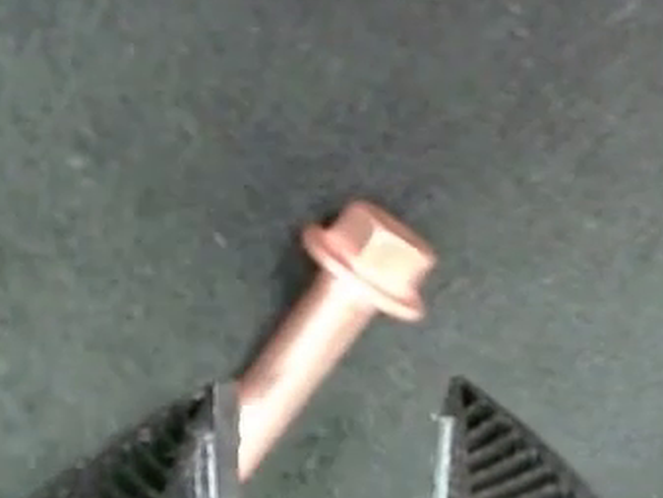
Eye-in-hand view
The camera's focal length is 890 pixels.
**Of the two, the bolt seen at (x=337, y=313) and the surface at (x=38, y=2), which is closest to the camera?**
surface at (x=38, y=2)

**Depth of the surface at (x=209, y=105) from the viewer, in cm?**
11.6

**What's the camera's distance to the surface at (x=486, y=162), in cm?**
14.0

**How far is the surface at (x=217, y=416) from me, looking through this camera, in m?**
0.119

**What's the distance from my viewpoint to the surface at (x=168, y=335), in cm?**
13.1

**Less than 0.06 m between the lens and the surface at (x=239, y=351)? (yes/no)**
no

